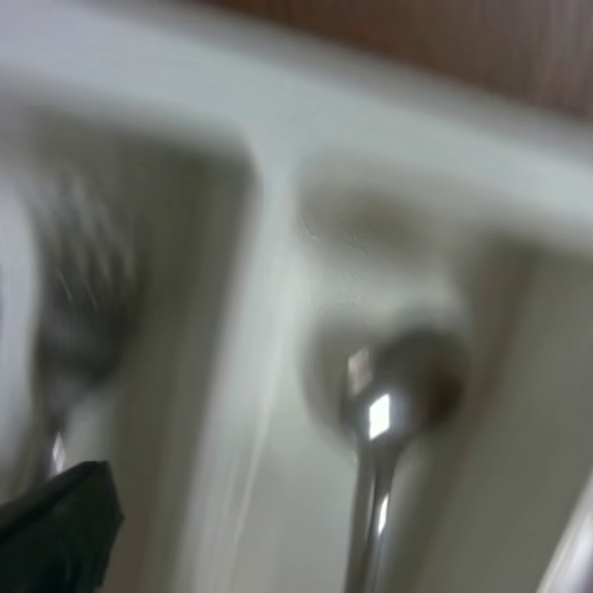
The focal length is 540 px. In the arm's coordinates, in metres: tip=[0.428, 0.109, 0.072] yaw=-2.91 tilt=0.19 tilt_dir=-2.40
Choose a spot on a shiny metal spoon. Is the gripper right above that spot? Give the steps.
Shiny metal spoon: at (404, 373)
Spot straight below the gripper: (325, 326)
Offset right in the image ≈ 0.025 m
Offset up in the image ≈ -0.018 m
Image right, in the arm's axes = (cos(yaw), sin(yaw)) = (cos(-2.91), sin(-2.91)) = (-0.973, -0.230)
Image up, in the arm's axes = (-sin(yaw), cos(yaw)) = (0.230, -0.973)
Move = offset right × image right + offset up × image up = 0.025 × (-0.973, -0.230) + (-0.018) × (0.230, -0.973) = (-0.028, 0.012) m
Target = tip + move = (0.428, 0.109) + (-0.028, 0.012) = (0.400, 0.121) m
Distance to move = √((-0.028)² + 0.012²) = 0.030 m
Lined up (within 0.02 m)? 0.030 ≥ 0.02, so no
